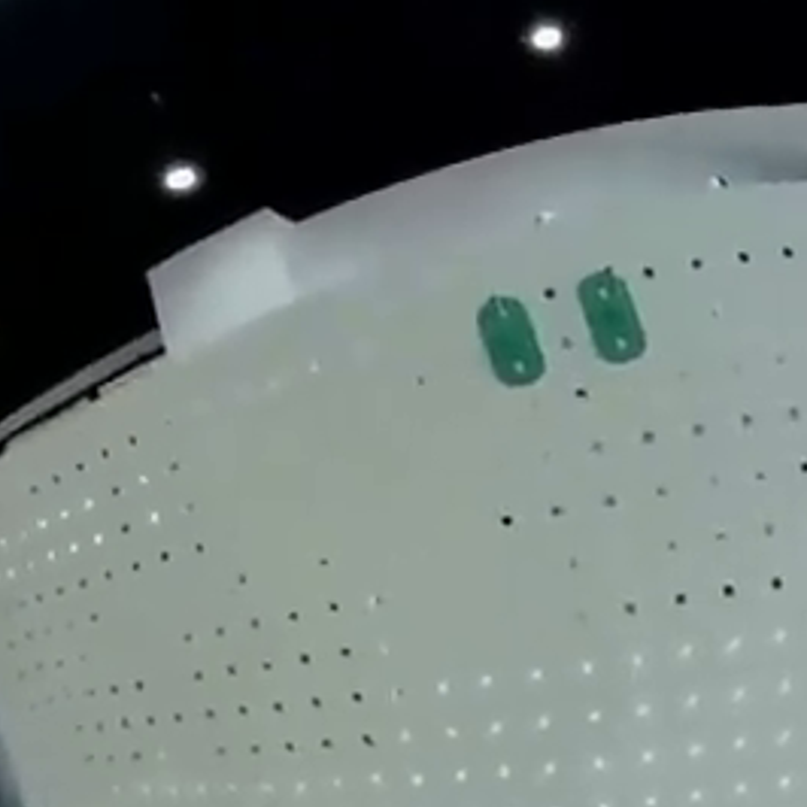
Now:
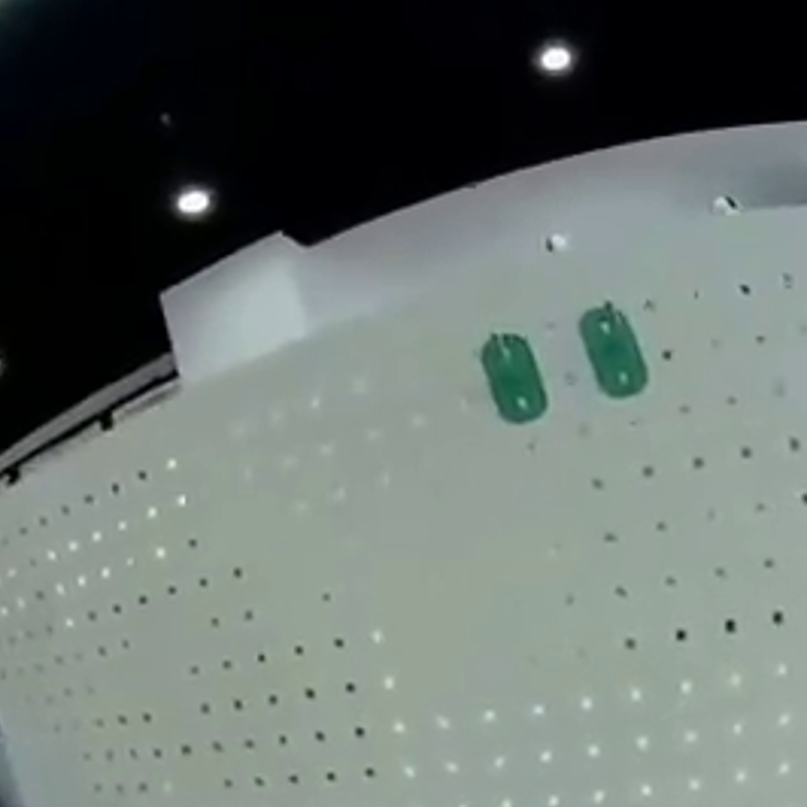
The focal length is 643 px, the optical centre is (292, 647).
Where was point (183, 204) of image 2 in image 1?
[170, 181]
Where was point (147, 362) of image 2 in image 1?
[133, 338]
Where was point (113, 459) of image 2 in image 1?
[103, 429]
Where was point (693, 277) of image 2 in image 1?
[691, 245]
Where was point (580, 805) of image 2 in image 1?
[579, 771]
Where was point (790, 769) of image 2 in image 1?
[790, 737]
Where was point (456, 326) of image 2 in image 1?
[451, 291]
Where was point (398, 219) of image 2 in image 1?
[388, 195]
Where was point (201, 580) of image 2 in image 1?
[196, 546]
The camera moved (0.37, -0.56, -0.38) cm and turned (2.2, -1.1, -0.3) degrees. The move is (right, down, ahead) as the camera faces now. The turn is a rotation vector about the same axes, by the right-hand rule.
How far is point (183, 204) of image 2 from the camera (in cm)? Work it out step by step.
Match in image 1: (170, 181)
Lens distortion: too large to triangulate
Depth ≈ 217.4 cm
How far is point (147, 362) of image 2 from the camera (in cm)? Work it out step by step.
Match in image 1: (133, 338)
Lens distortion: too large to triangulate
Depth ≈ 370.7 cm
